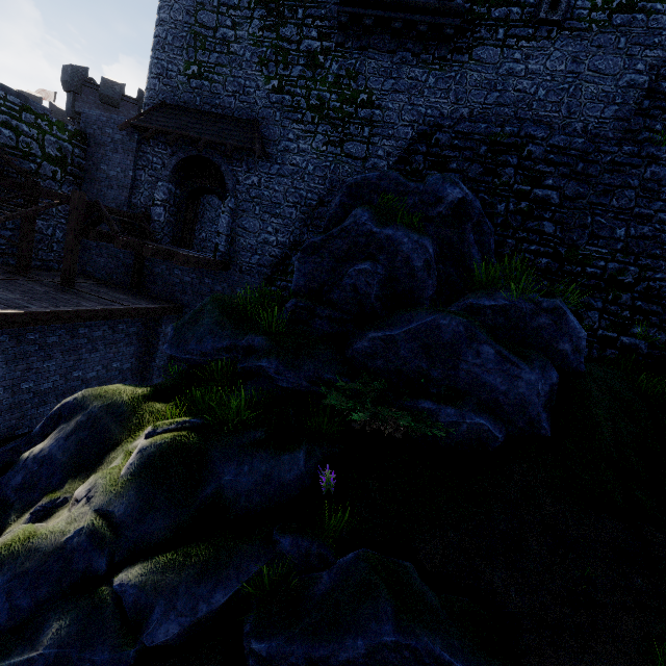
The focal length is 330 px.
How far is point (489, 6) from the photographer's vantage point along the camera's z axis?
35.3 feet

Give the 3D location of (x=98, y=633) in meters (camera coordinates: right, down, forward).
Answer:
(-3.26, 4.17, 4.62)

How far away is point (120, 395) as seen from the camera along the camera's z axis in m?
7.16

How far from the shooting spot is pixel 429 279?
8.45 meters

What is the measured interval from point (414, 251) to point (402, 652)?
737cm

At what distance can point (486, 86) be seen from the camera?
11008 millimetres

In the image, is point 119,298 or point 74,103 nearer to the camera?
point 119,298

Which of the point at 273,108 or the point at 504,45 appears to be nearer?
the point at 504,45

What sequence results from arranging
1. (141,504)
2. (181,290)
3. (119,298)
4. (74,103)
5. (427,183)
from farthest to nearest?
(74,103) → (181,290) → (119,298) → (427,183) → (141,504)

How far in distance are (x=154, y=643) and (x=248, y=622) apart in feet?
4.36

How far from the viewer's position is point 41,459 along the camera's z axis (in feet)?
21.8

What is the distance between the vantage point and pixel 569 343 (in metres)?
7.70

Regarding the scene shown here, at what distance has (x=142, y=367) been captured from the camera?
13984 millimetres

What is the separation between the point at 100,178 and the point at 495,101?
1600 cm

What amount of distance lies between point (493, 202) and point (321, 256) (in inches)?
236

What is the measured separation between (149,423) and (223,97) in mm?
12726

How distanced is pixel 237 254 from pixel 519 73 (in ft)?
37.9

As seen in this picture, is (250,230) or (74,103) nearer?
(250,230)

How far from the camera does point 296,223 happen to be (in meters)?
12.9

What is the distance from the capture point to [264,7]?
40.5 feet

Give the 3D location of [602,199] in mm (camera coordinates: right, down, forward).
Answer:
(8236, -4094, 10195)

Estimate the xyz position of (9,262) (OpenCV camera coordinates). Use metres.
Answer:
(-12.69, -2.76, 13.08)

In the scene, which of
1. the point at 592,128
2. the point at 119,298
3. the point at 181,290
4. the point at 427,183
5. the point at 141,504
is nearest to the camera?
the point at 141,504
